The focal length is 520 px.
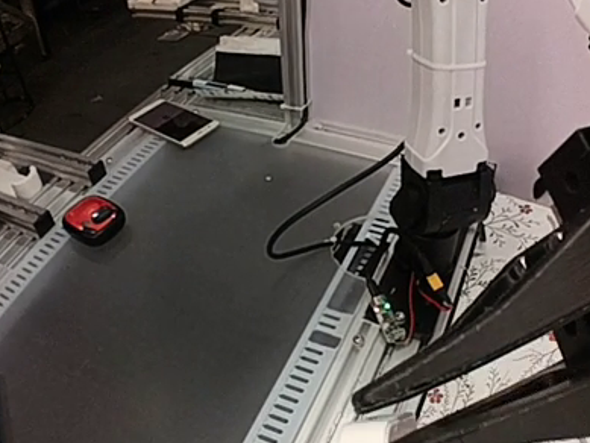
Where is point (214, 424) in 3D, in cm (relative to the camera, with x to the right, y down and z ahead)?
(-7.4, 17.7, 43.2)

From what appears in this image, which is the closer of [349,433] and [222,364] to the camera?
[349,433]

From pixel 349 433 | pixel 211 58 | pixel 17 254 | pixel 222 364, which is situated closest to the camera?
pixel 349 433

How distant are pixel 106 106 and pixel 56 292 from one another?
7.273 feet

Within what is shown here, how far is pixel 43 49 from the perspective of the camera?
121.57 inches

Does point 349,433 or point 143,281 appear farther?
point 143,281

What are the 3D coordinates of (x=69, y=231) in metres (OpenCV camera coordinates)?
(-0.286, 0.009, 0.614)

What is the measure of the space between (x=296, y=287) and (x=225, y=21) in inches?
30.70

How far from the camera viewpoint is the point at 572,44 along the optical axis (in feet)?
1.731

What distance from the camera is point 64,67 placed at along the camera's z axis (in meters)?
3.006

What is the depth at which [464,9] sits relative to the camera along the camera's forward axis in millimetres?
351

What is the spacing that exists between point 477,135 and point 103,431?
16.57 inches

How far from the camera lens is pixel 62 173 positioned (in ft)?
2.342

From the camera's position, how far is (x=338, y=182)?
2.187 feet

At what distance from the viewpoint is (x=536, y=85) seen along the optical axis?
23.01 inches

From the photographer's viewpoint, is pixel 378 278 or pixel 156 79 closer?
pixel 378 278

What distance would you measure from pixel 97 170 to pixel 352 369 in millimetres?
459

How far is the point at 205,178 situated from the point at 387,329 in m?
0.337

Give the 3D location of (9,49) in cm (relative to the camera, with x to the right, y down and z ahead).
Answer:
(-176.7, -106.3, 275.9)

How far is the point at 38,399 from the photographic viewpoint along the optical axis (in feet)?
1.490

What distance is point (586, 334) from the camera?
10.9 cm

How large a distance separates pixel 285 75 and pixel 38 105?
2.457m

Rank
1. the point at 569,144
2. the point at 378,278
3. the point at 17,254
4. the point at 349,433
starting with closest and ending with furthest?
1. the point at 349,433
2. the point at 569,144
3. the point at 378,278
4. the point at 17,254
